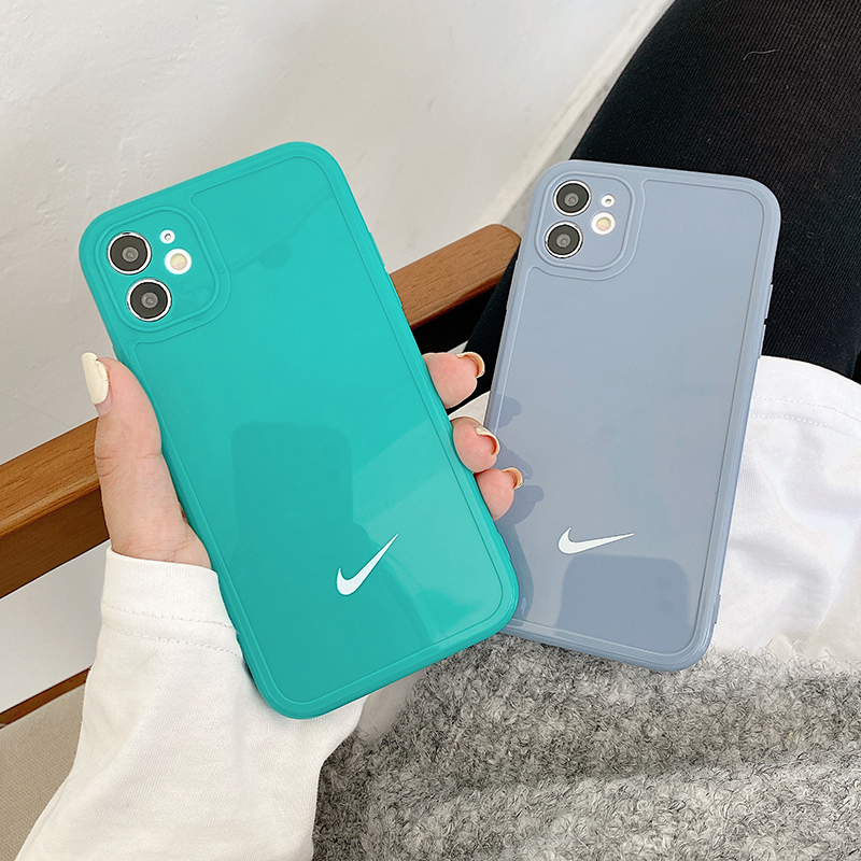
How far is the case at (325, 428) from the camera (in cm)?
24.8
